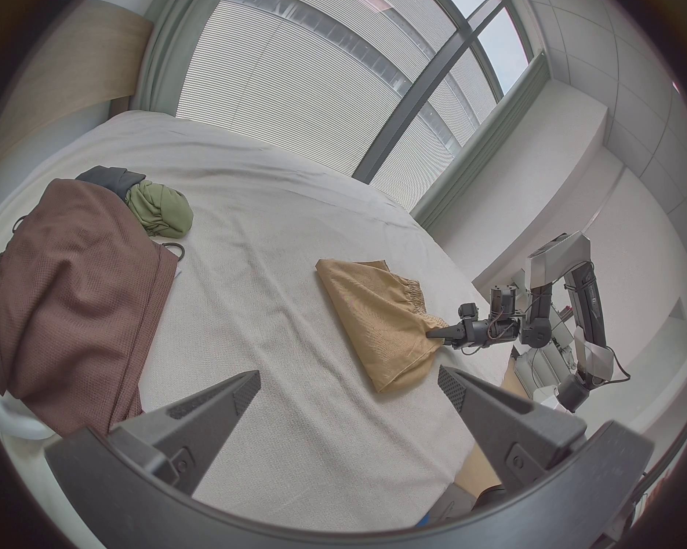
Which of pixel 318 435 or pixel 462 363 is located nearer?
pixel 318 435

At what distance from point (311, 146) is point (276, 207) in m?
1.02

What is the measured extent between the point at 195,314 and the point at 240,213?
24.2 cm

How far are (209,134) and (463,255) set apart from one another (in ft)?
7.36

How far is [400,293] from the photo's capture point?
16.42 inches

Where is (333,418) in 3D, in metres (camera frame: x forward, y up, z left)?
(0.190, -0.170, 0.012)

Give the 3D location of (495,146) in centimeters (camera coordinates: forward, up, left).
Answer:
(139.3, 133.3, -155.8)

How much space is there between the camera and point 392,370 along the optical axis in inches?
9.70

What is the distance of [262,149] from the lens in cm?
74.4

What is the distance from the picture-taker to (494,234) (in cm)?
157.9

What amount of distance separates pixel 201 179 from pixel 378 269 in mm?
463

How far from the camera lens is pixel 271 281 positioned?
0.945 ft

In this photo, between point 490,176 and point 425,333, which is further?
point 490,176

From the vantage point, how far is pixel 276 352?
21.8cm

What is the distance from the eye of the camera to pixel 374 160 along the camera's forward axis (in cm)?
134.0

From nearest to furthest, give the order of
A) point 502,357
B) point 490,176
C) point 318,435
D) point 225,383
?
point 225,383
point 318,435
point 502,357
point 490,176

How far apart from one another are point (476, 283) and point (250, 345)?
233.0cm

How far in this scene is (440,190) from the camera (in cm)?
164.1

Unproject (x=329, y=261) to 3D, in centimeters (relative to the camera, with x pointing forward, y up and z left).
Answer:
(34.5, 2.5, 2.5)

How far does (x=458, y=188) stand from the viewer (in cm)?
166.3

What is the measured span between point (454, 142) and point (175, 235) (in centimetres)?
209.4

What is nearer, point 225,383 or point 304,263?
point 225,383

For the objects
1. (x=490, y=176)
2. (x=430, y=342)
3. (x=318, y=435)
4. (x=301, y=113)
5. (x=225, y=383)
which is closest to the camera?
(x=225, y=383)
